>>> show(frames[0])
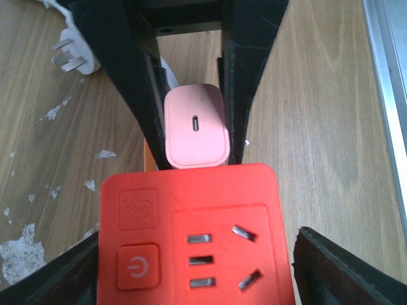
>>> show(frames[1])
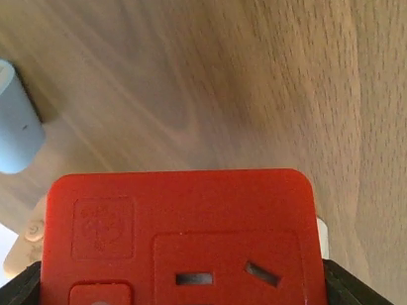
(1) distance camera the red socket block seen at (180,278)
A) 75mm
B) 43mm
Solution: A
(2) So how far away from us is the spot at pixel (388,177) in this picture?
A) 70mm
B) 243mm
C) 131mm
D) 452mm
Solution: C
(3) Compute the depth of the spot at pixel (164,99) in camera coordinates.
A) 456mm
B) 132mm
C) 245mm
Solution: B
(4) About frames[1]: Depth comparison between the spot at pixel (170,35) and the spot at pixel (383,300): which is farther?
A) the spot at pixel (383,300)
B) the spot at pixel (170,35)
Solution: B
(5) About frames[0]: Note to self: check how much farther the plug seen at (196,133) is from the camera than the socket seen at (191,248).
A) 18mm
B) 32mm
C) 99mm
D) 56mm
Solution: B
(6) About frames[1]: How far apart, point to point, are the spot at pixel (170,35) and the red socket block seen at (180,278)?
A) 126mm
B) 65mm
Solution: B
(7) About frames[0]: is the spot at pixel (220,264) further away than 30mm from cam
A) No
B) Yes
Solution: B
